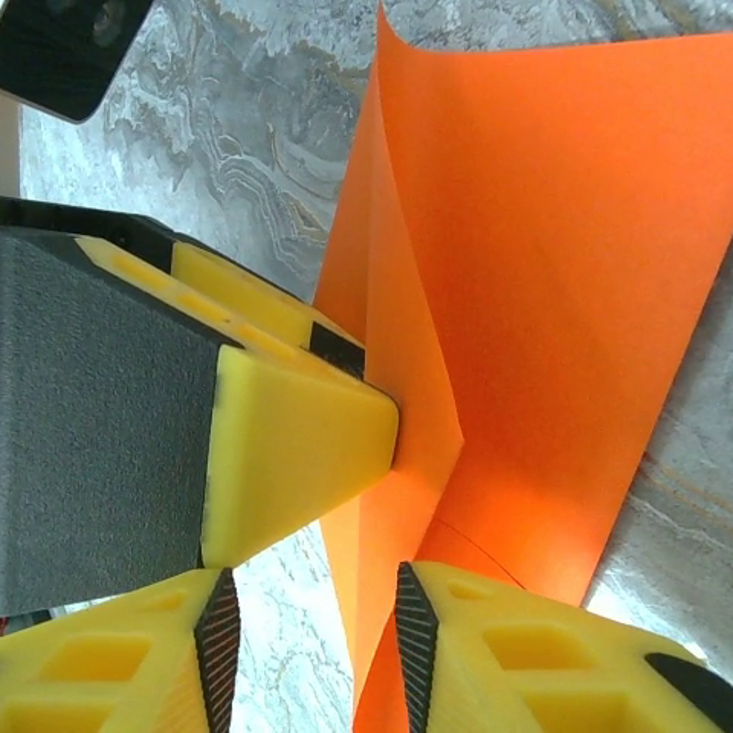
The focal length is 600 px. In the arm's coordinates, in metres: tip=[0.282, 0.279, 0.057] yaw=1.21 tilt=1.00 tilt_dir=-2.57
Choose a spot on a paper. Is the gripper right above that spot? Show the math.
Paper: at (553, 229)
Spot straight below the gripper: (488, 549)
Gap right in the picture: about 0.020 m
Gap up in the picture: about 0.061 m
Picture right, in the arm's axes = (cos(yaw), sin(yaw)) = (cos(1.21), sin(1.21)) = (0.353, 0.936)
Picture up, in the arm's axes = (-sin(yaw), cos(yaw)) = (-0.936, 0.353)
Move = gap right * picture right + gap up * picture up = 0.020 * (0.353, 0.936) + 0.061 * (-0.936, 0.353) = (-0.050, 0.040) m
Goal = tip + move = (0.282, 0.279) + (-0.050, 0.040) = (0.232, 0.319) m
Length of the move = sqrt((-0.050)^2 + 0.040^2) = 0.064 m
Lined up (within 0.02 m)? 0.064 >= 0.02, so no
